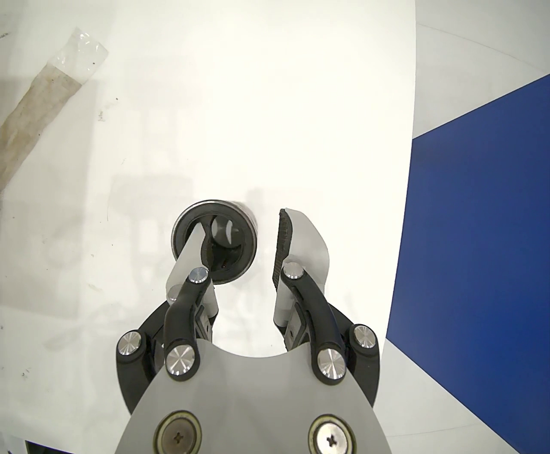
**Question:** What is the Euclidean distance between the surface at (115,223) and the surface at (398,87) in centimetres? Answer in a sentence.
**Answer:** The surface at (115,223) and the surface at (398,87) sit about 32.1 cm from each other.

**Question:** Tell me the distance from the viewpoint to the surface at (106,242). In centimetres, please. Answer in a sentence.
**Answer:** As far as I can tell, the surface at (106,242) is 19.4 cm from the camera.

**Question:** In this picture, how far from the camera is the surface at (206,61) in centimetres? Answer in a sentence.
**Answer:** Looking through the camera, the surface at (206,61) is about 19.5 cm away.

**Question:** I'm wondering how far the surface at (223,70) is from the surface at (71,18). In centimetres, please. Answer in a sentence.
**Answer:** A straight line from the surface at (71,18) to the surface at (223,70) would be 16.4 cm long.

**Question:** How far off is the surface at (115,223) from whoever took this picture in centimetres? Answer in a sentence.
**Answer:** Relative to the camera, the surface at (115,223) sits at a depth of 19.4 cm.

